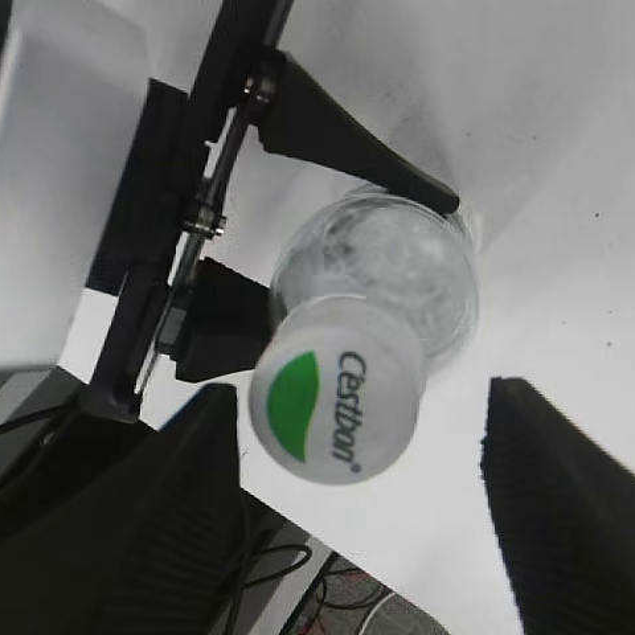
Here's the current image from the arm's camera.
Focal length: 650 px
In the hand cam, gripper up or down to aim squarely at the bottle at pixel column 368, row 310?
up
Sideways and up-down adjustment to point the claw at the white cap at pixel column 338, row 380 (mm)?
left 4, up 12
How far forward is the bottle at pixel column 368, row 310, measured from the fingertips along where the gripper points (mm)? Number only.
13
